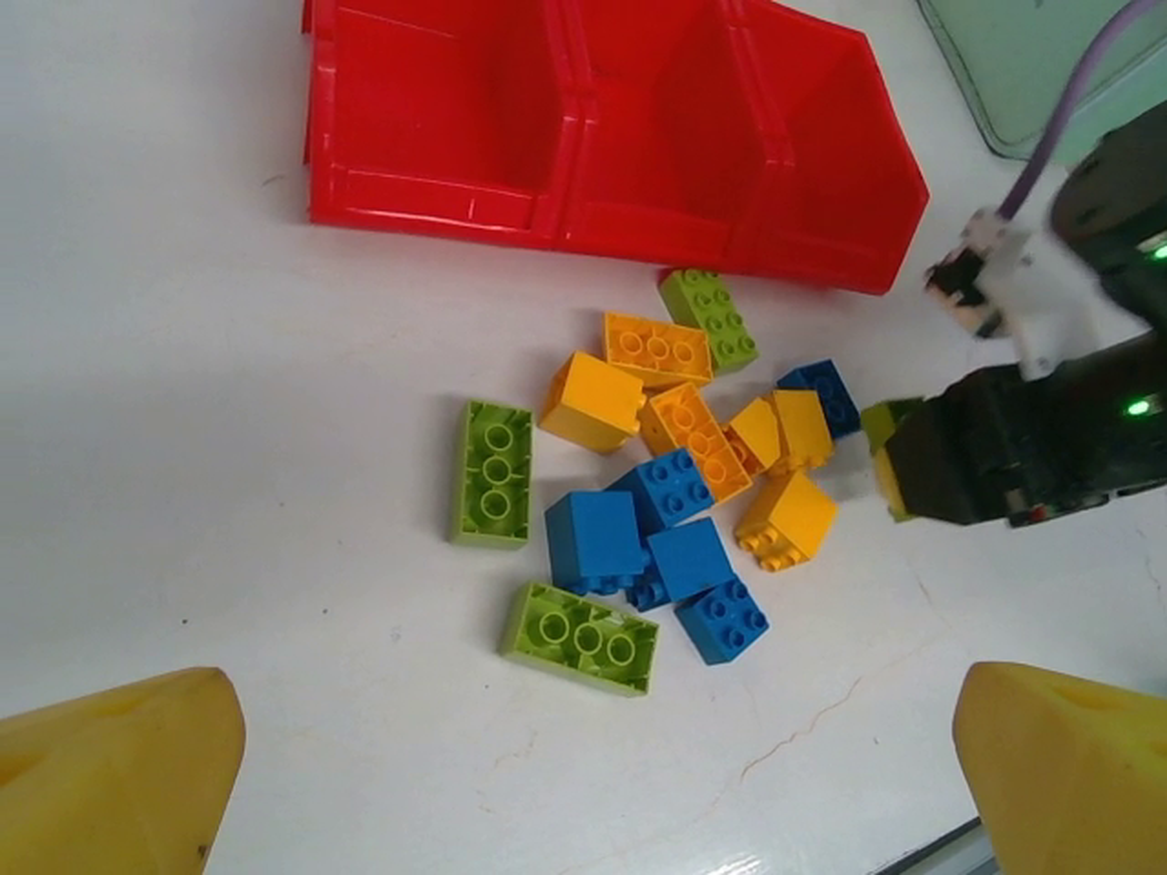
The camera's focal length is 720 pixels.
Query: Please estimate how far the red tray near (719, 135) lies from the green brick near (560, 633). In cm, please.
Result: 30.8
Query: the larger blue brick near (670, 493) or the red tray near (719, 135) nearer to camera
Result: larger blue brick
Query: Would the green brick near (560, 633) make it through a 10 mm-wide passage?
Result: No.
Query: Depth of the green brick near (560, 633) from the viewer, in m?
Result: 0.305
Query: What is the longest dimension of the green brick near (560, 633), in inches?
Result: 2.6
